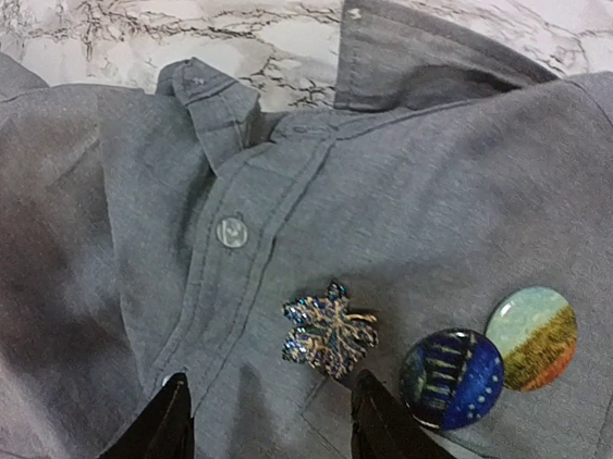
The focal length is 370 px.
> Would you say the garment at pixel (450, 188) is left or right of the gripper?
I'd say right.
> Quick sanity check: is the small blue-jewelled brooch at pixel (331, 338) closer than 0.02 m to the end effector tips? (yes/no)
No.
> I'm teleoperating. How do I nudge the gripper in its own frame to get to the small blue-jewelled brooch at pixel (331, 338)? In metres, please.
You'd move 0.025 m right, 0.024 m down and 0.042 m forward.
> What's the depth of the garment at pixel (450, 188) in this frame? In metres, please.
Roughly 0.119 m from the viewpoint.
